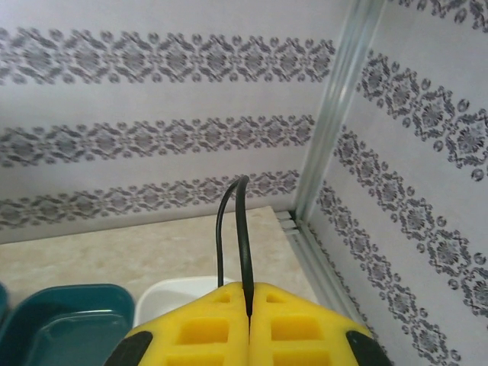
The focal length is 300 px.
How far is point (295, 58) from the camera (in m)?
0.489
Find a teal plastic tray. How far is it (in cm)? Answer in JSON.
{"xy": [72, 325], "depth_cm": 45.4}
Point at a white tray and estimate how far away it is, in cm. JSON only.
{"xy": [165, 296], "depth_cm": 47.2}
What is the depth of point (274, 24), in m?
0.444
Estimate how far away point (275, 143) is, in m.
0.593
